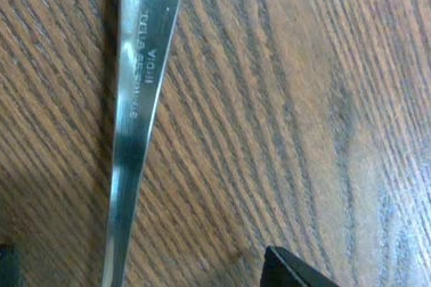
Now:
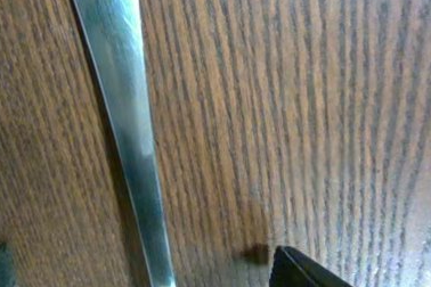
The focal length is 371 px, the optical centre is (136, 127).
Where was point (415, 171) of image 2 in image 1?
[309, 198]
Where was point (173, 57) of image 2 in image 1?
[45, 177]
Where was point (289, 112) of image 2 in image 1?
[167, 187]
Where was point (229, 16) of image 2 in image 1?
[79, 129]
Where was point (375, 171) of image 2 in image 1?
[271, 210]
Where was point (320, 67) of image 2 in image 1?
[180, 143]
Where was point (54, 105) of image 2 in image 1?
out of view
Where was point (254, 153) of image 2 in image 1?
[152, 229]
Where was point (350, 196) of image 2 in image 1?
[258, 237]
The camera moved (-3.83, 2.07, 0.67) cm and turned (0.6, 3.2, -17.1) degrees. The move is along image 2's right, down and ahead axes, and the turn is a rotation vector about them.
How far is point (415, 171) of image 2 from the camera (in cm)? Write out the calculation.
Same point in image 1: (309, 198)
Lens distortion: small
Corrected for the turn = (309, 198) rotated by (-0.6, -3.2, 17.1) degrees = (257, 244)
Disparity in x = 257 - 415 = -158 px
Pixels from centre = 257 - 136 = 121 px
Depth = (focal length × move right - pixels from centre × move ahead) / disparity = (371 × (-3.83) - 121 × 0.67) / (-158) = (-1420.93 - 81.07) / (-158) = -1502 / (-158) = 9.5 cm
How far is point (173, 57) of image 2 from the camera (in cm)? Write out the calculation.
Same point in image 1: (45, 177)
Lens distortion: small
Corrected for the turn = (45, 177) rotated by (-0.6, -3.2, 17.1) degrees = (11, 149)
Disparity in x = 11 - 173 = -162 px
Pixels from centre = 11 - 136 = -125 px
Depth = (focal length × move right - pixels from centre × move ahead) / disparity = (371 × (-3.83) - (-125) × 0.67) / (-162) = (-1420.93 - (-83.75)) / (-162) = -1337.18 / (-162) = 8.3 cm
